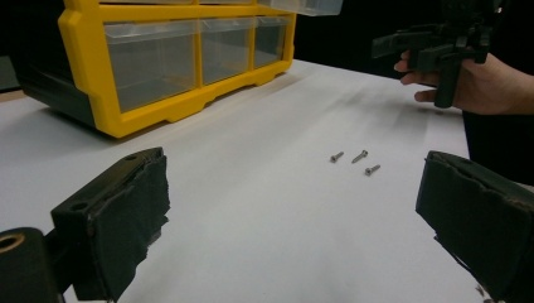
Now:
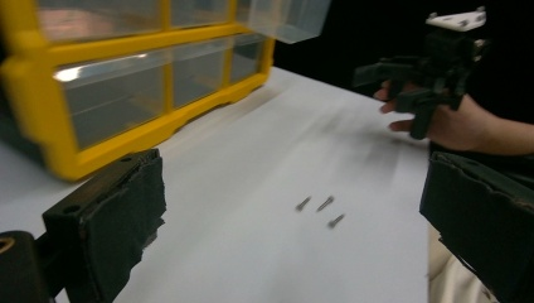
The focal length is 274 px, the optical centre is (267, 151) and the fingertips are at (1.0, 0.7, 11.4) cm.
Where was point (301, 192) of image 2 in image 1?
[333, 148]
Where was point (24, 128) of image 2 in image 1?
[76, 77]
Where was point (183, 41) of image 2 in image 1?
[211, 15]
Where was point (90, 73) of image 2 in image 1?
[132, 33]
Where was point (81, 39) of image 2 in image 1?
[125, 2]
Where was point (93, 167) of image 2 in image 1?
[135, 128]
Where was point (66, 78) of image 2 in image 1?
[112, 35]
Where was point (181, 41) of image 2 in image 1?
[210, 15]
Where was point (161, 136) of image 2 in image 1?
[193, 108]
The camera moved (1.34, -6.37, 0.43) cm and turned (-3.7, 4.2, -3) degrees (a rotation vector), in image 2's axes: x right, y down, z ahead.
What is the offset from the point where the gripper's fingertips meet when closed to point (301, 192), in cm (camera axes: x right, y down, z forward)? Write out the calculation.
Match in image 1: (333, 148)
Lens distortion: small
Corrected for the turn = (333, 148) rotated by (3.7, -4.2, 3) degrees = (313, 133)
Shift in y = 133 - 192 = -59 px
Pixels from centre = 133 - 151 = -18 px
Depth = (focal length * move down - pixels from centre * move ahead) / shift = (274 * (-6.37) - (-18) * 0.43) / (-59) = (-1745.38 - (-7.74)) / (-59) = -1737.64 / (-59) = 29.5 cm
Right of the camera = (x - centre x) * depth / focal length = (301 - 267) * 29.5 / 274 = 3.7 cm
Down from the camera = (y - centre y) * depth / focal length = (192 - 151) * 29.5 / 274 = 4.4 cm
Offset = (right, down, depth) - fingertips = (3.7, 4.4, 29.5) - (1.0, 0.7, 11.4) = (2.7, 3.7, 18.1) cm
Between the fingers? no
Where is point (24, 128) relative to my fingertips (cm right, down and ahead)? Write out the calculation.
Match in image 1: (76, 77)
Lens distortion: small
Corrected for the turn = (76, 77) rotated by (3.7, -4.2, 3) degrees = (45, 41)
Shift in y = 41 - 128 = -87 px
Pixels from centre = 41 - 151 = -110 px
Depth = (focal length * move down - pixels from centre * move ahead) / shift = (274 * (-6.37) - (-110) * 0.43) / (-87) = (-1745.38 - (-47.3)) / (-87) = -1698.08 / (-87) = 19.5 cm
Right of the camera: about -17.5 cm
Down from the camera: about -1.7 cm
Offset = (right, down, depth) - fingertips = (-17.5, -1.7, 19.5) - (1.0, 0.7, 11.4) = (-18.5, -2.4, 8.1) cm
Between the fingers? no
